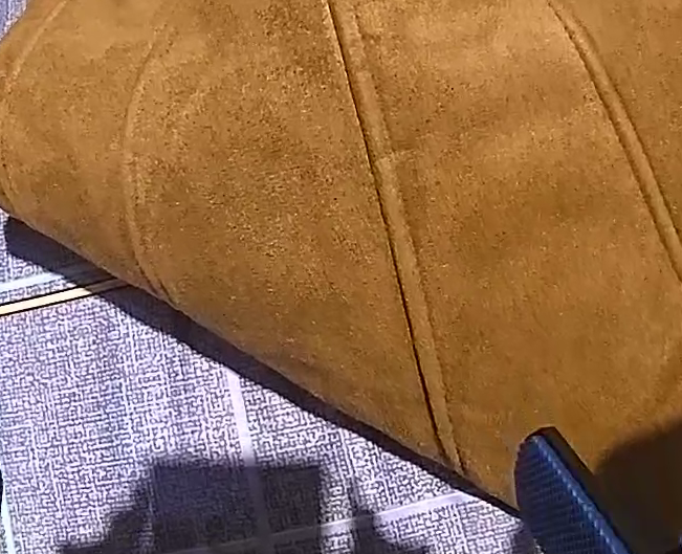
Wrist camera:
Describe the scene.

A large piece of brown, suede-like material with raised seams covers most of the view. Beneath it is a pale greyish surface with a fine maze-like pattern and light lines, crossed by dark shadows. A dark blue textured gripper finger shows at the lower right.

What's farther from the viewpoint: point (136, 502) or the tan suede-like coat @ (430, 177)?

Point (136, 502).

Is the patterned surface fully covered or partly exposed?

It is partly exposed, with its lower left area showing.

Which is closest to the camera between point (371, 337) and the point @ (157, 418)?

Point (371, 337).

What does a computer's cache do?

It keeps frequently used data close at hand so it can be accessed faster.

